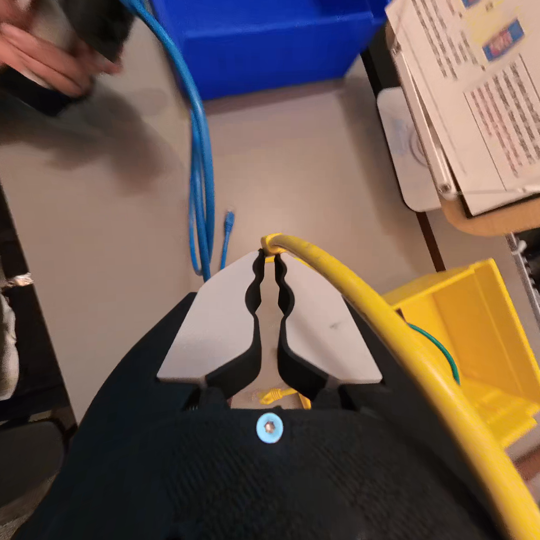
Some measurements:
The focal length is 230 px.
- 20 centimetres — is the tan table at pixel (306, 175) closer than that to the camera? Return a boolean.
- False
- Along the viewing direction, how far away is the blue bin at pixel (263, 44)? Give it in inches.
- ~11 inches
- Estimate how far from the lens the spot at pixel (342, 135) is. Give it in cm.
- ~39 centimetres
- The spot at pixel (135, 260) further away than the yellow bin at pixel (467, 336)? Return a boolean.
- False
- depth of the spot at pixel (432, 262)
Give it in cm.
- ~40 centimetres
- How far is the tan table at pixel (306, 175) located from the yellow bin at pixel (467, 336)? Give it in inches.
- ~14 inches
